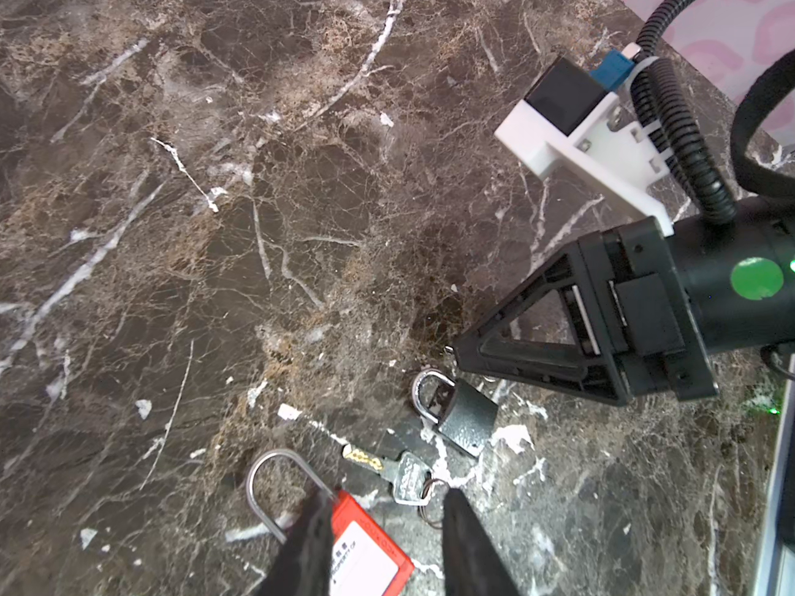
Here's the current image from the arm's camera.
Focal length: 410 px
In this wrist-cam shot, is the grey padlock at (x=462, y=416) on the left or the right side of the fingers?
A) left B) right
B)
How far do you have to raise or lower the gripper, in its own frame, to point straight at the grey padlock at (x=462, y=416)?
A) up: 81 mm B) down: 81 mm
B)
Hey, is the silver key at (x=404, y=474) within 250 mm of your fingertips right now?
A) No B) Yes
B)
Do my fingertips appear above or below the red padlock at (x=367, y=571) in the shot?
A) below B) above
B)
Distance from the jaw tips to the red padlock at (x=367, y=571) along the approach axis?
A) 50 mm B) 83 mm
A)
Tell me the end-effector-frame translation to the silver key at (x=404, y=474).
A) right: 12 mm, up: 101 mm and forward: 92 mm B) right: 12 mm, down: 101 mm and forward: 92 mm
B)
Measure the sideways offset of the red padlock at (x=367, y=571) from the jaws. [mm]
left: 6 mm
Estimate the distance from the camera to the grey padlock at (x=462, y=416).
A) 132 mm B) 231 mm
B)
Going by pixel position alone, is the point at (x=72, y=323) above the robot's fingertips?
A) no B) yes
B)
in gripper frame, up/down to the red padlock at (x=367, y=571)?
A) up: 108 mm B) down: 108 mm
B)
